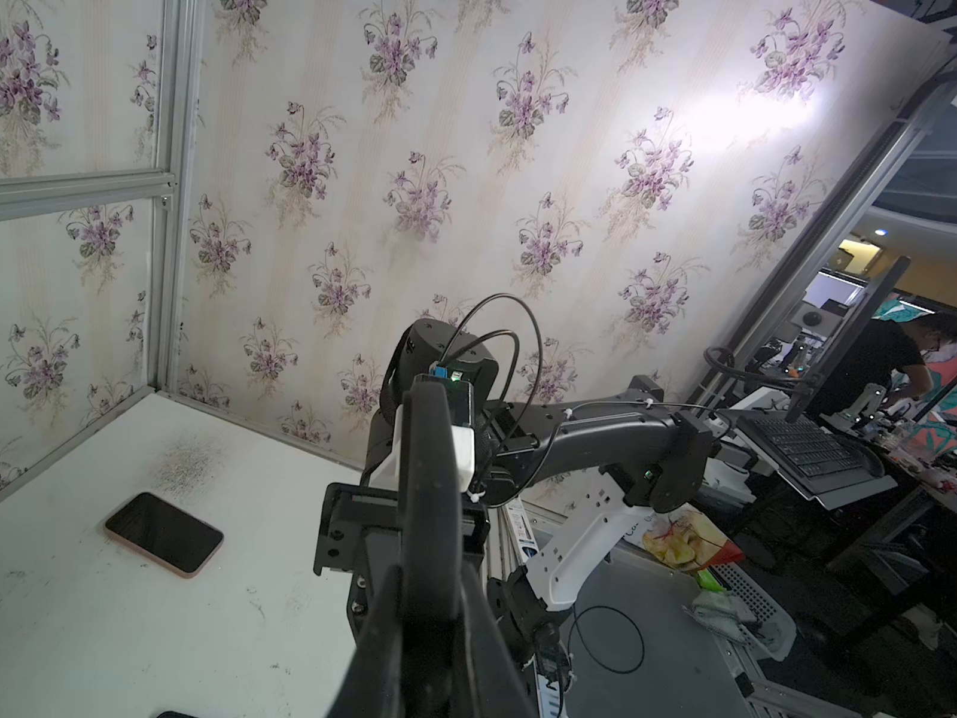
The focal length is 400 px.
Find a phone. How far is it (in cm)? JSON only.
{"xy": [149, 525], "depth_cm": 58.7}
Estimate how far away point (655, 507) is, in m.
0.466
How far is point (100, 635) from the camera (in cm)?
47.5
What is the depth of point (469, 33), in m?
0.612
